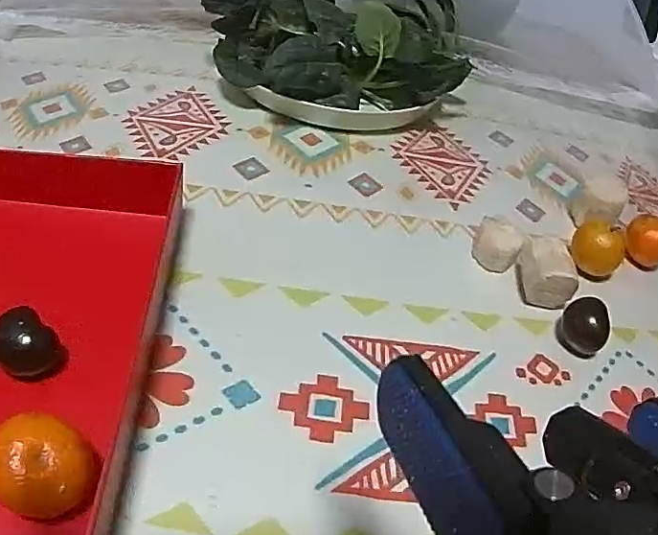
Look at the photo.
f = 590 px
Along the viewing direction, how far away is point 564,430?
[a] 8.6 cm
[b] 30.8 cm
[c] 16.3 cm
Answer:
[c] 16.3 cm
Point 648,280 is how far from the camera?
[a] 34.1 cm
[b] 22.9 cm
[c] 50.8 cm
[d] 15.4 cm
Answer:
[a] 34.1 cm
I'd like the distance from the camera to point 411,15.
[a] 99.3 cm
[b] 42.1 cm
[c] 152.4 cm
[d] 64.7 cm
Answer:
[b] 42.1 cm
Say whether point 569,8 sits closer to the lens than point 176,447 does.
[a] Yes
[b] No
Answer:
[b] No
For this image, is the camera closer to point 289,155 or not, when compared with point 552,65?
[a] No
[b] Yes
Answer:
[b] Yes
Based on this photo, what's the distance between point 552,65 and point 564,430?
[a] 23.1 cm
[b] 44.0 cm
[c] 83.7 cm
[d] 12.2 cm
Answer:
[b] 44.0 cm
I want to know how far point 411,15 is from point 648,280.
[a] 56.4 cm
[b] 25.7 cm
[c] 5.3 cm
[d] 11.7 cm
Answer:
[b] 25.7 cm
